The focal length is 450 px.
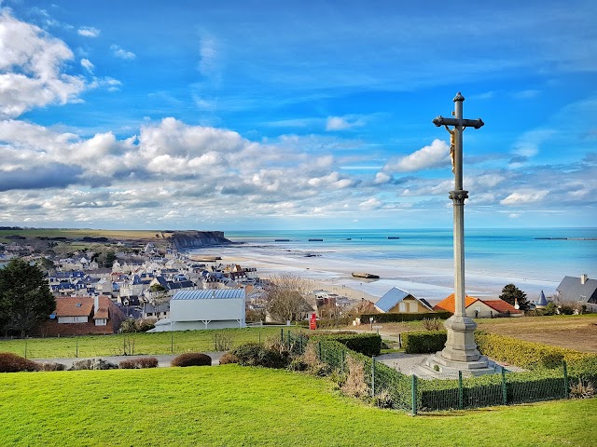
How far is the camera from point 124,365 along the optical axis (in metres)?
17.7

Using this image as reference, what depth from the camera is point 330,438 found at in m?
8.40

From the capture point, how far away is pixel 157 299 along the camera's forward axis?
5788 centimetres

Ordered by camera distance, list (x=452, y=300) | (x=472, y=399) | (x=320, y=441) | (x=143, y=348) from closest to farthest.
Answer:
(x=320, y=441), (x=472, y=399), (x=143, y=348), (x=452, y=300)

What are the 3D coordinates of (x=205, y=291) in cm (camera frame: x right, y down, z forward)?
(-778, 575, 3788)

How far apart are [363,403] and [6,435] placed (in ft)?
24.8

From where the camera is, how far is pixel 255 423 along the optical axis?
30.4 ft

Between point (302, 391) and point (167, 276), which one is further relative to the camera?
point (167, 276)

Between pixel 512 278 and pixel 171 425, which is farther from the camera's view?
pixel 512 278

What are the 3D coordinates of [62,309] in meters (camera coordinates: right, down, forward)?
(-22.15, 8.11, 42.50)

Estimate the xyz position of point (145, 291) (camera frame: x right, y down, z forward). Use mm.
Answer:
(-21460, 9647, 63594)

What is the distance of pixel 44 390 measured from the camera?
11820 mm

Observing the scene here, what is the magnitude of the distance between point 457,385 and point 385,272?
226ft

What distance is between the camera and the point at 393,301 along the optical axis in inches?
1479

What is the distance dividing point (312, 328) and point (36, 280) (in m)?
26.8

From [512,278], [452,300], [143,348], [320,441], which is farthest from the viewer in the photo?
[512,278]

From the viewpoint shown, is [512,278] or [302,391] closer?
[302,391]

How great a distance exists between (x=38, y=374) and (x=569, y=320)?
2872cm

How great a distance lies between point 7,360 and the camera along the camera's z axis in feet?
51.4

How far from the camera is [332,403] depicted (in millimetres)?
10930

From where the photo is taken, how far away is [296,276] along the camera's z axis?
71.4 metres

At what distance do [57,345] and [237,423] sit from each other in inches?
896

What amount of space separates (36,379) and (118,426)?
5717 millimetres
